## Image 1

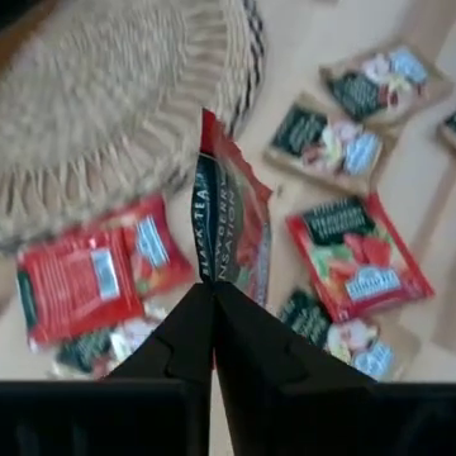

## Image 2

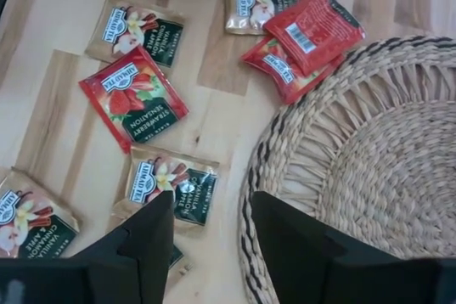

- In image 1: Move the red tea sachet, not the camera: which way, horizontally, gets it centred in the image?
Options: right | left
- left
